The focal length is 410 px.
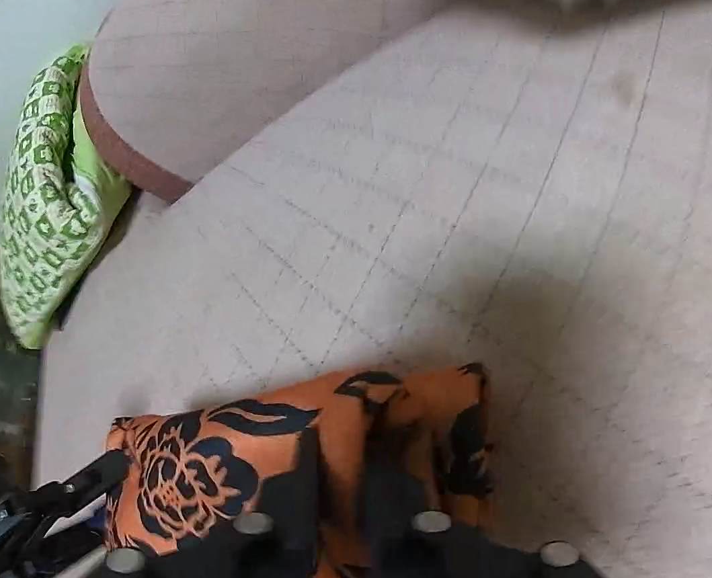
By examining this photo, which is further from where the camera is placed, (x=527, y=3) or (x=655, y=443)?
(x=527, y=3)

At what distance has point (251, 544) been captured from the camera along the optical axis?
0.066 meters

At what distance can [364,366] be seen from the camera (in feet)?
0.579

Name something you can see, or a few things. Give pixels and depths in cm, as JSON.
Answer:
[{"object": "green patterned pillow", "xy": [49, 197], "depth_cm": 43.5}]

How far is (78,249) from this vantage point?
46.5 centimetres

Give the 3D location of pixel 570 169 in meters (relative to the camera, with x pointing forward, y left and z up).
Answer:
(0.146, -0.086, 0.050)

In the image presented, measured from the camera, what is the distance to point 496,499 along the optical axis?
4.80 inches

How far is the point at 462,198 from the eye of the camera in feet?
0.585

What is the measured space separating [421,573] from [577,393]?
8.4 centimetres

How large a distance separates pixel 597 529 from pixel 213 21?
1.326 ft

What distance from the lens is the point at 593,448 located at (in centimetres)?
10.8

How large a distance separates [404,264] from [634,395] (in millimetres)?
112

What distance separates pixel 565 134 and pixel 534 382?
10.4cm

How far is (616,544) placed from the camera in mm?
90

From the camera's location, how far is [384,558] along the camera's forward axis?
67 millimetres

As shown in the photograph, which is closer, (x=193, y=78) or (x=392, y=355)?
(x=392, y=355)

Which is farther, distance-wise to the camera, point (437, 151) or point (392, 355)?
point (437, 151)

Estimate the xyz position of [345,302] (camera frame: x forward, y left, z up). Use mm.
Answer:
(198, 5, -7)
